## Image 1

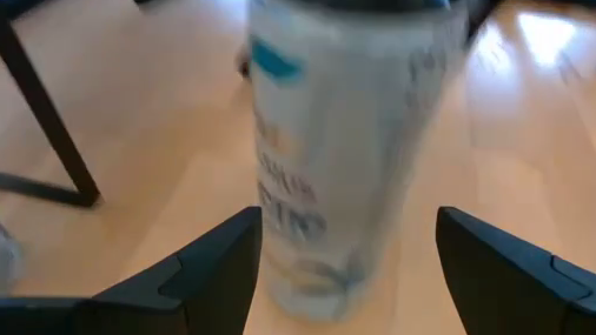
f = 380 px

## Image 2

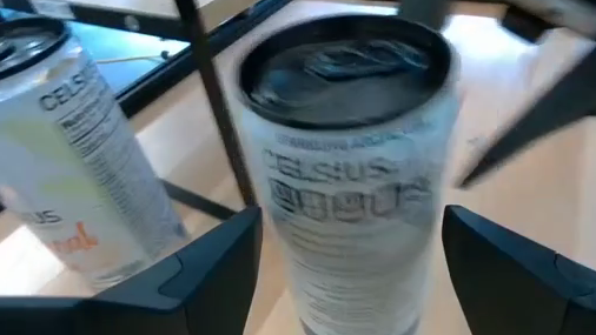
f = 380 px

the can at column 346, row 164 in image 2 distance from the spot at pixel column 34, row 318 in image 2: 5.8 cm
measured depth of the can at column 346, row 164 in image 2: 8.1 cm
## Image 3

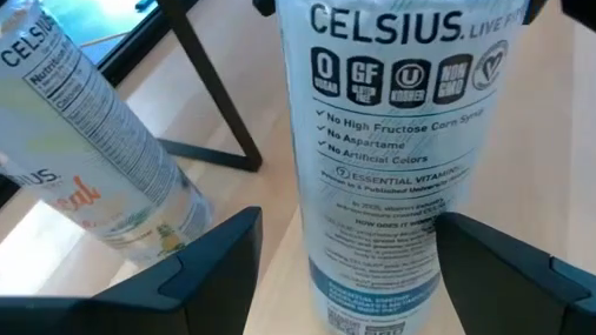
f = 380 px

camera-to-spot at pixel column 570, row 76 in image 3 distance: 23.4 cm
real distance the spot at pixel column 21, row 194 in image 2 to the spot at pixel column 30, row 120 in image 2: 3.4 cm
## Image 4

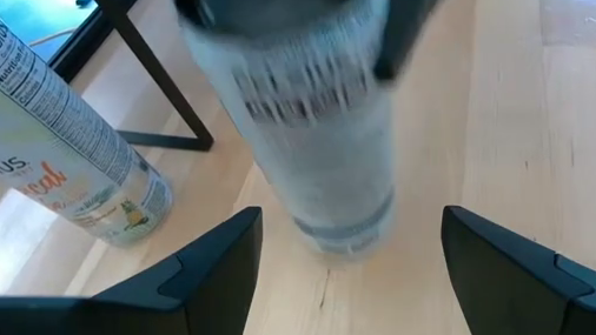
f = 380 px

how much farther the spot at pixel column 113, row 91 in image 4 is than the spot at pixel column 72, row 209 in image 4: 14.8 cm
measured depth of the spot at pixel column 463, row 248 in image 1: 8.9 cm
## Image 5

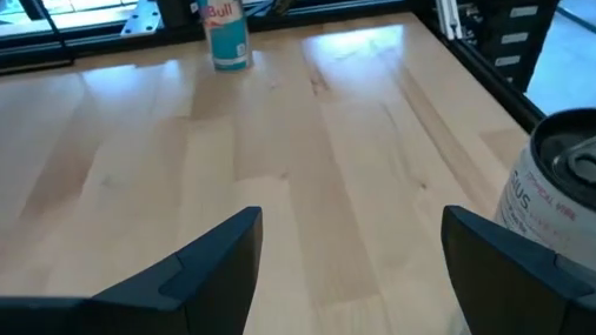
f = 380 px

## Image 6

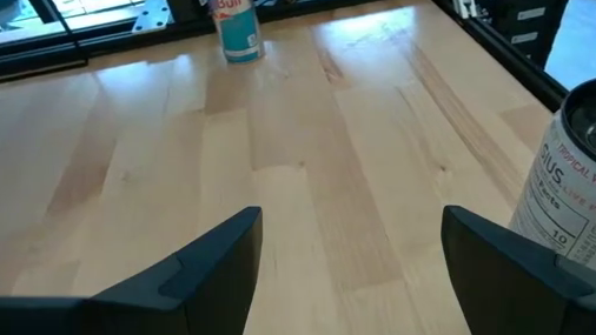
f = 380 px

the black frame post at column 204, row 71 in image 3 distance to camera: 19.5 cm
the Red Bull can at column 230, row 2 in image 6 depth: 42.5 cm
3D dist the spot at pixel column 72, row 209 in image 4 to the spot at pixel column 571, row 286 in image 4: 22.8 cm
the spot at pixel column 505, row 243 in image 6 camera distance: 7.8 cm
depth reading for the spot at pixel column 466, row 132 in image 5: 36.4 cm
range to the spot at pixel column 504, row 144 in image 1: 27.7 cm
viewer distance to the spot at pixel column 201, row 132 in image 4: 27.7 cm
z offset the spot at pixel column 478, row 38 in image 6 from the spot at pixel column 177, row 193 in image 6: 11.3 cm
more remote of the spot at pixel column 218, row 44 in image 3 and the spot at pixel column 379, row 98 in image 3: the spot at pixel column 218, row 44 in image 3
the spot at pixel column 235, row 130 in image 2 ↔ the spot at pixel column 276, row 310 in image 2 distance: 10.1 cm
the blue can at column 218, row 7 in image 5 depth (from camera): 42.8 cm
